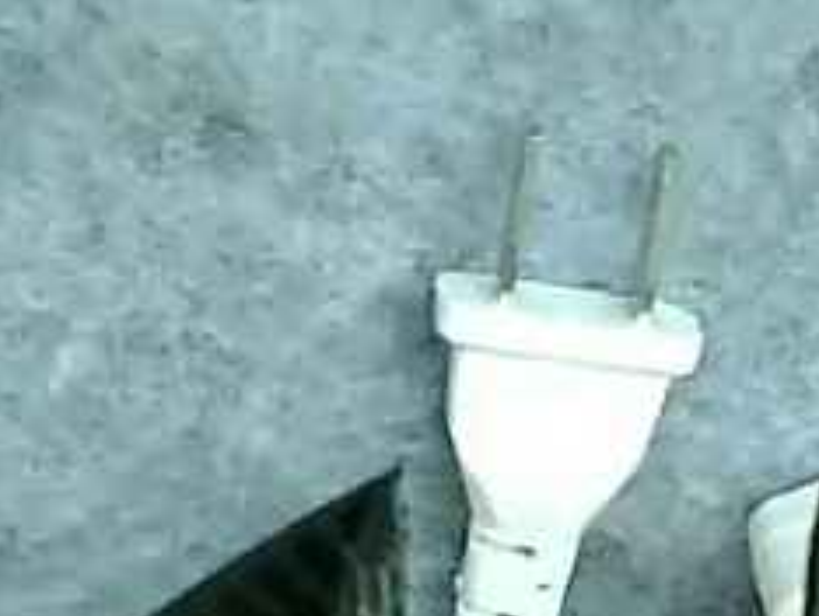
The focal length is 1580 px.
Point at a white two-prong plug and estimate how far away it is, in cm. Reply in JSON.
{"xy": [561, 372], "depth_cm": 14.2}
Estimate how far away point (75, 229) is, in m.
0.14
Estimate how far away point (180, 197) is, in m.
0.14
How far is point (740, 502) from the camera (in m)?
0.16
